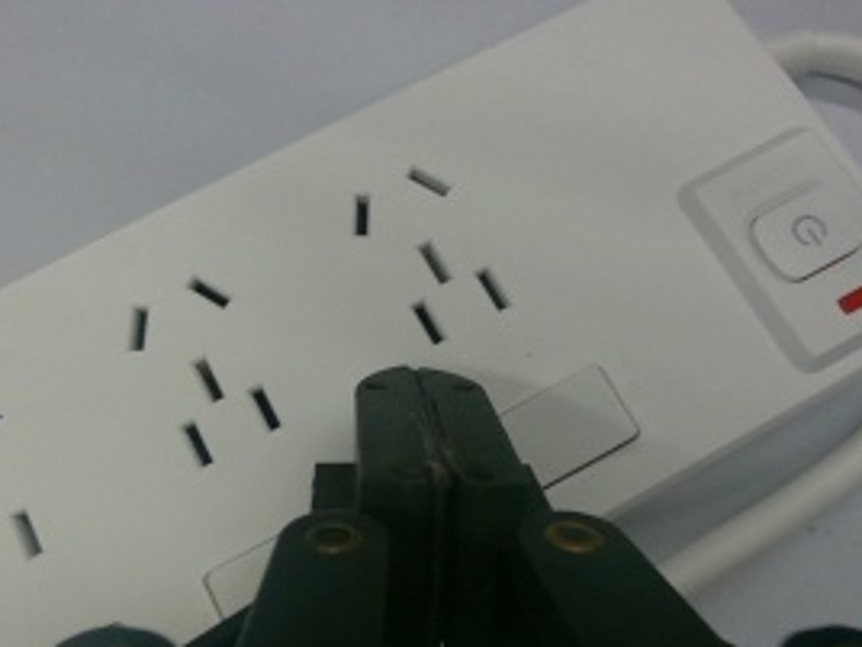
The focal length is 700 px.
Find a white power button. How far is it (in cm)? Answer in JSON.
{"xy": [805, 233], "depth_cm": 11.9}
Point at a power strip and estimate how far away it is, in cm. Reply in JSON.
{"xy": [586, 230], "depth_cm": 12.3}
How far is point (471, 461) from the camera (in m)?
0.078
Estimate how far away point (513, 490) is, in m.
0.074
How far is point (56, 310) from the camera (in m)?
0.123
